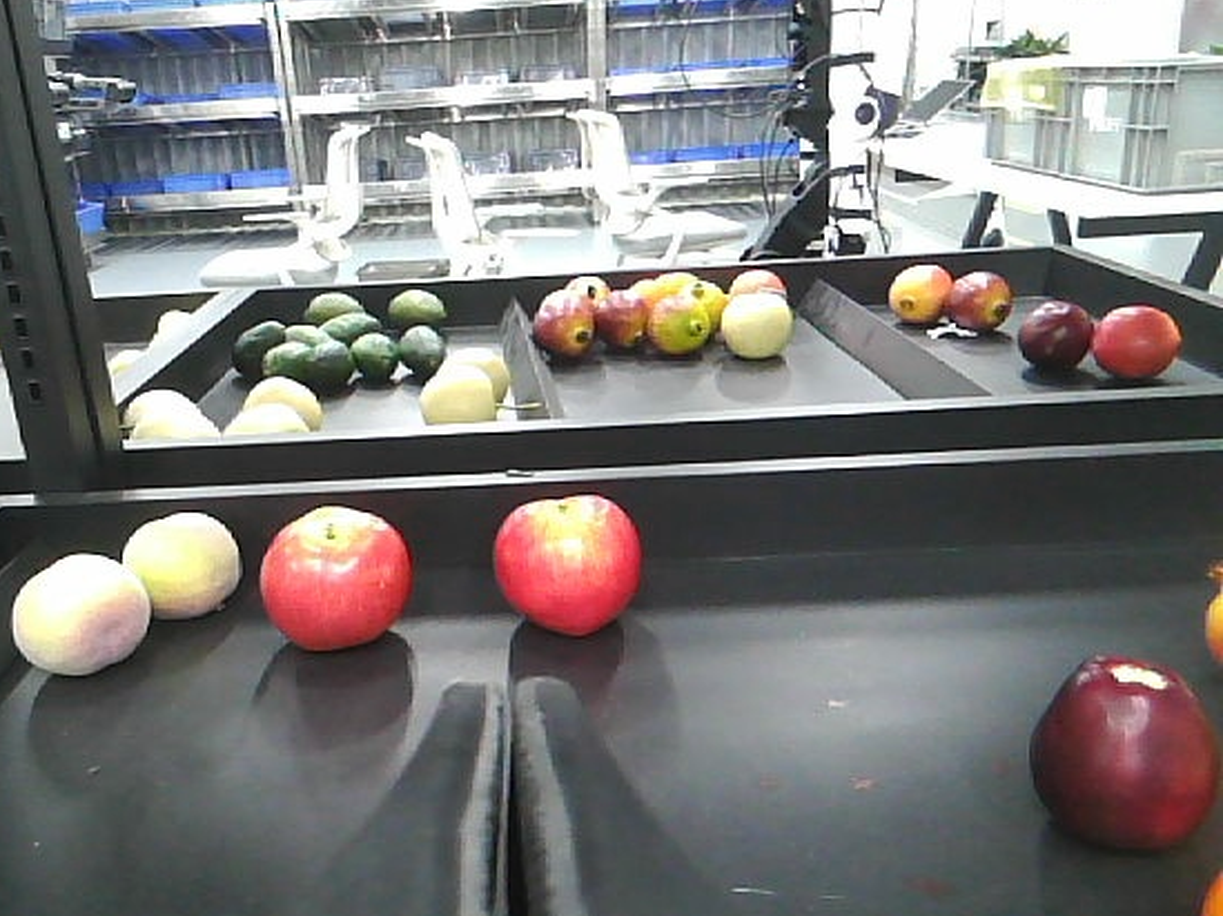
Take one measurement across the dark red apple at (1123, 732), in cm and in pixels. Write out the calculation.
Actual span ~ 8.5 cm
Edges: (1123, 658), (1123, 850)
Apparent span = 850 - 658 = 192 px
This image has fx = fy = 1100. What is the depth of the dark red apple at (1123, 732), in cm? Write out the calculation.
Depth = focal length * actual span / apparent span = 1100 * 8.5 / 192 = 48.7 cm
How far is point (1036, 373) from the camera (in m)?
1.212
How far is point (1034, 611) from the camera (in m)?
0.731
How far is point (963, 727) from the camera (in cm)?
61.3
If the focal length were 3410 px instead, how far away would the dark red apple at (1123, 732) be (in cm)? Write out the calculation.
Depth = focal length * actual span / apparent span = 3410 * 8.5 / 192 = 151.0 cm
